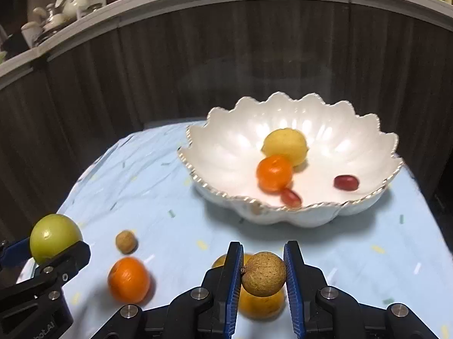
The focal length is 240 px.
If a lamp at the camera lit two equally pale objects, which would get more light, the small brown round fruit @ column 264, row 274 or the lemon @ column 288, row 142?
the small brown round fruit
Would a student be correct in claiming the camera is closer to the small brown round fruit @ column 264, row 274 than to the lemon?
yes
